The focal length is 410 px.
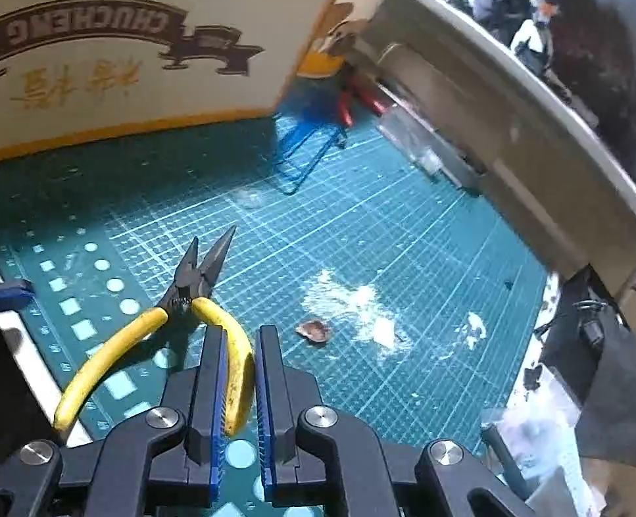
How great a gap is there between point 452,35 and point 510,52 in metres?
0.117

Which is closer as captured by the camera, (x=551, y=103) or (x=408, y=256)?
(x=408, y=256)

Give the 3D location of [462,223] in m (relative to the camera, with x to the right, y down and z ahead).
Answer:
(0.140, -0.032, 0.372)

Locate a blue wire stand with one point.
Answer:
(307, 148)

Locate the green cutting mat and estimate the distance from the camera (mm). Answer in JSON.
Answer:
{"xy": [373, 221], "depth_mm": 299}

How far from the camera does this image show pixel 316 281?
0.239 meters

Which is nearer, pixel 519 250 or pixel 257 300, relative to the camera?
pixel 257 300

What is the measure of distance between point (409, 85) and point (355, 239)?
301 millimetres

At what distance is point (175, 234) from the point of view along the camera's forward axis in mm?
208

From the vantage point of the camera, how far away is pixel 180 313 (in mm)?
183

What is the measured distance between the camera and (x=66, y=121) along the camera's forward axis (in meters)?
0.186

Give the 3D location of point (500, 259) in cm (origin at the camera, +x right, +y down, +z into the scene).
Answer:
(18.0, 0.3, 37.2)

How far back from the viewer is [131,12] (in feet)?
0.522

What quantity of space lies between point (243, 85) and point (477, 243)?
25.0 centimetres

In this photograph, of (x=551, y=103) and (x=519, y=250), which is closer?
(x=551, y=103)

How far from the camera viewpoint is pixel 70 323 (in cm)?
15.2

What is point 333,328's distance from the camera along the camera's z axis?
0.225 m

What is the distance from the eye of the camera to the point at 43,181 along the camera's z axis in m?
0.182

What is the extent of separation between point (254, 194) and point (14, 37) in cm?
17.0
